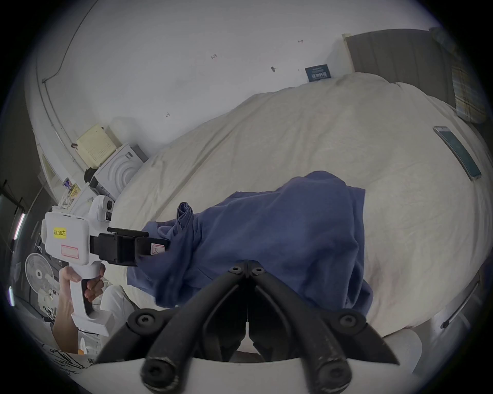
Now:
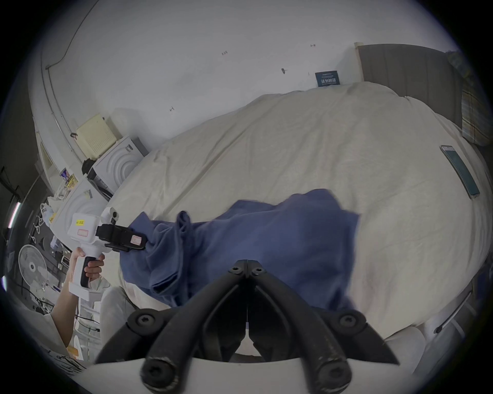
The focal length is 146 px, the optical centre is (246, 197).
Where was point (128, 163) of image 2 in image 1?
[128, 170]
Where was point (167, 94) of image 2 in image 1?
[161, 100]
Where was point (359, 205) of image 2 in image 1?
hidden
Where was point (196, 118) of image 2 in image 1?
[191, 122]
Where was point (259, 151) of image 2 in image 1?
[243, 149]
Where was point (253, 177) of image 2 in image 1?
[234, 174]
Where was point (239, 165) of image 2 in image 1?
[223, 164]
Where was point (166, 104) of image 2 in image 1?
[162, 110]
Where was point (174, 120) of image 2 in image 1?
[171, 125]
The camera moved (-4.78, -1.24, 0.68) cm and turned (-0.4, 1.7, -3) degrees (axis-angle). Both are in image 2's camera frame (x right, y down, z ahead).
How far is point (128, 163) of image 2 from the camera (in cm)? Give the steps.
In image 1: (128, 170)
Lens distortion: too large to triangulate
Depth by eye ≈ 114.5 cm
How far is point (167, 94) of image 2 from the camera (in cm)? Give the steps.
In image 1: (161, 100)
Lens distortion: too large to triangulate
Depth by eye ≈ 95.4 cm
